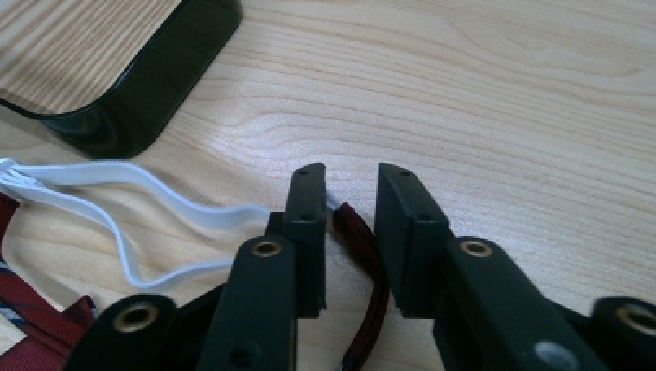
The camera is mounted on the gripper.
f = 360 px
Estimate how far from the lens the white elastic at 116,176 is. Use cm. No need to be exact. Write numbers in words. twelve centimetres
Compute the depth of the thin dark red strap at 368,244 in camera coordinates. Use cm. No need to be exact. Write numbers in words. eleven centimetres
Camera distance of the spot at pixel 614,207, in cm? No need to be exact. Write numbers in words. twelve centimetres
